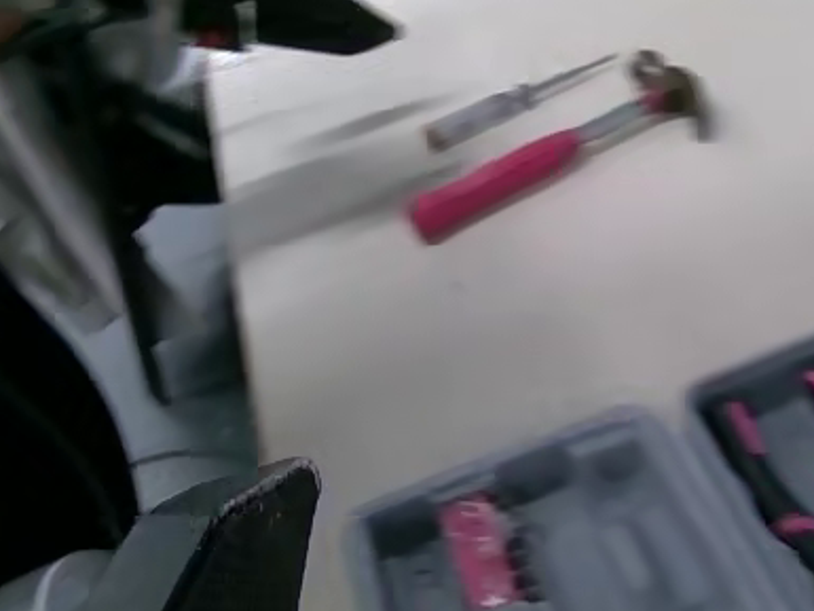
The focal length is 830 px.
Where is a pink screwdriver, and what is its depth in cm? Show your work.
Pixel: (671, 96)
Edge pixels: (460, 177), (698, 84)
Size in the image = sqrt((698 - 460)**2 + (177 - 84)**2) = 256 px
Actual size ~ 14.0 cm
Distance = focal length * actual size / size in the image = 830 * 14.0 / 256 = 45.4 cm
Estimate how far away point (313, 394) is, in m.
0.37
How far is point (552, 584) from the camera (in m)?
0.28
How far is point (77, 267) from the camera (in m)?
1.13
